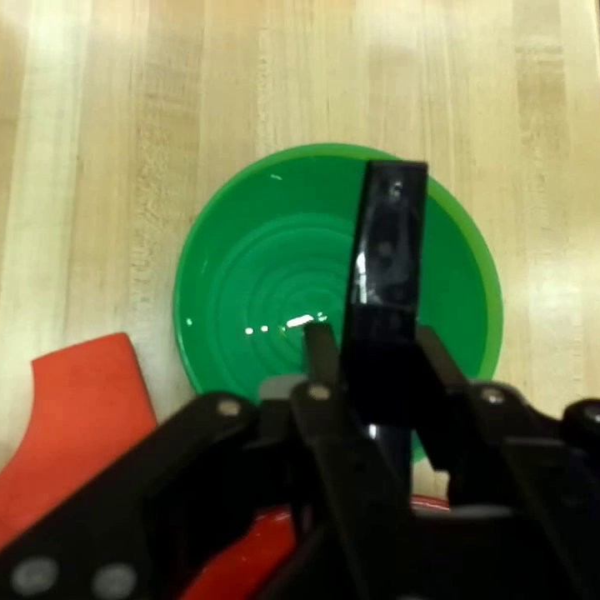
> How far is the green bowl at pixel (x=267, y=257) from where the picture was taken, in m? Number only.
0.261
